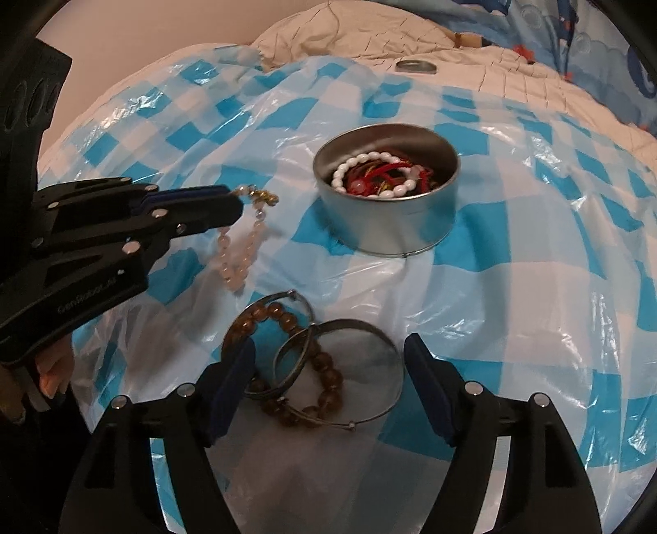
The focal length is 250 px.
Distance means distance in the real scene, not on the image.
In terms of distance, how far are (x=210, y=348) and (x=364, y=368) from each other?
96mm

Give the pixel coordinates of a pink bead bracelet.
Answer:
(242, 250)

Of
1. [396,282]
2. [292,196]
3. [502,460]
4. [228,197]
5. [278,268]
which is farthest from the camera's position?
[292,196]

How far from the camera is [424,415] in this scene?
4.04 inches

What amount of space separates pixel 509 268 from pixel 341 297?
0.333 feet

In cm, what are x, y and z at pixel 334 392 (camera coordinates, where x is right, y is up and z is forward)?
(0.2, -5.7, 11.5)

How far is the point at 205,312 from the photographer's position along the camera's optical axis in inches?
6.20

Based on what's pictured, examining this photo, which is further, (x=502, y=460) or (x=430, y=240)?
(x=430, y=240)

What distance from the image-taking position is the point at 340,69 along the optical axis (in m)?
0.258

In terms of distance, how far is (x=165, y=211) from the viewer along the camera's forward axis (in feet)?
0.301

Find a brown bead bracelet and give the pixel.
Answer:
[296, 362]

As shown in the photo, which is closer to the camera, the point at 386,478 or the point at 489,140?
the point at 386,478

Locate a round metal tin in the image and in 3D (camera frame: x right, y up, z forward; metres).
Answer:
[390, 222], at (0.034, 0.030, 0.136)

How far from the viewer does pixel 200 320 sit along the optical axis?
0.502 ft

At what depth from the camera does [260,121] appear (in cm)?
24.3

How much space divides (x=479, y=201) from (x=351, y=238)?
0.099m

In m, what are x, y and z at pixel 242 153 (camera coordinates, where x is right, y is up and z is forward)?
(-0.086, 0.121, 0.219)

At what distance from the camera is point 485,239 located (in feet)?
0.456

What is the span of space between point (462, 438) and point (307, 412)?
0.078m

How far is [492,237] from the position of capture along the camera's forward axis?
13.5 centimetres
